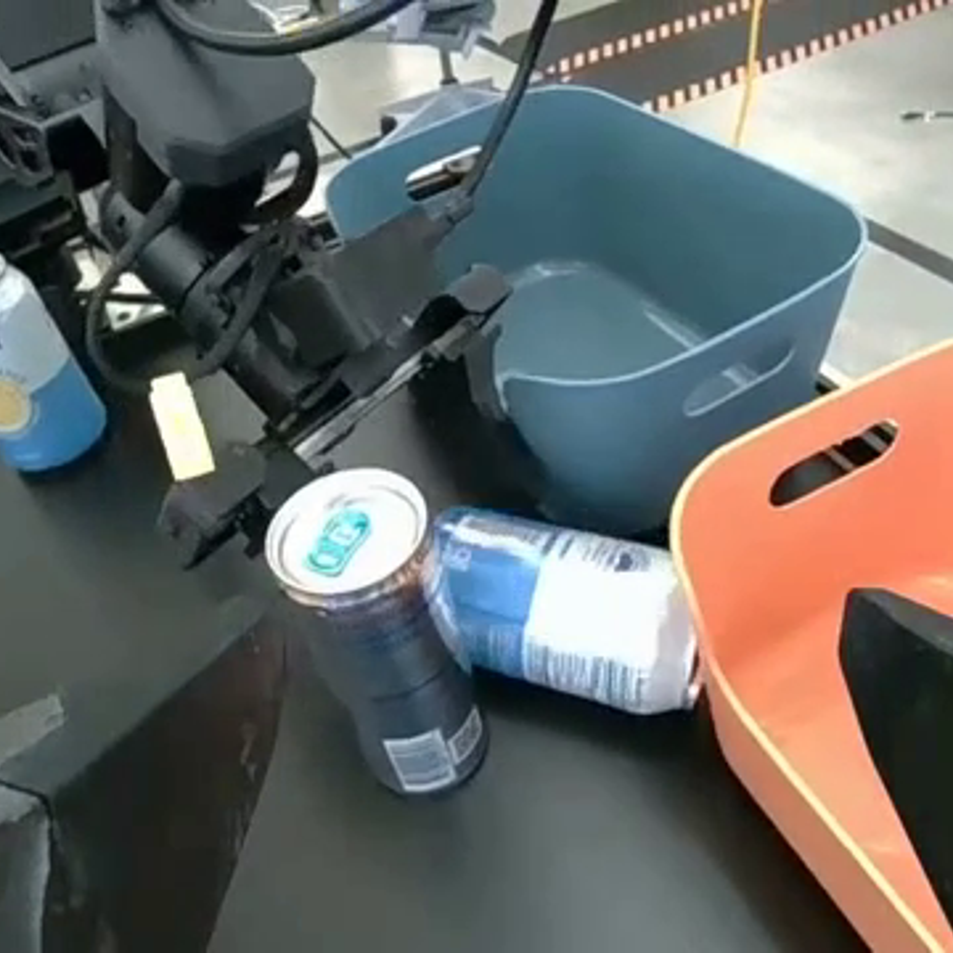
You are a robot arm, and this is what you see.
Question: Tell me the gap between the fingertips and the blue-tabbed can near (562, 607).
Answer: Approximately 229mm.

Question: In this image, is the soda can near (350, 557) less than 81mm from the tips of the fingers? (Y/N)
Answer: N.

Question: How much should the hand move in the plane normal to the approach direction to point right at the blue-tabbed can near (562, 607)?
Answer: 20mm to the right, 108mm down.

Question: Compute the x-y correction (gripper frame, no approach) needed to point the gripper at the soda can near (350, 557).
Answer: 51mm to the left, 59mm down.

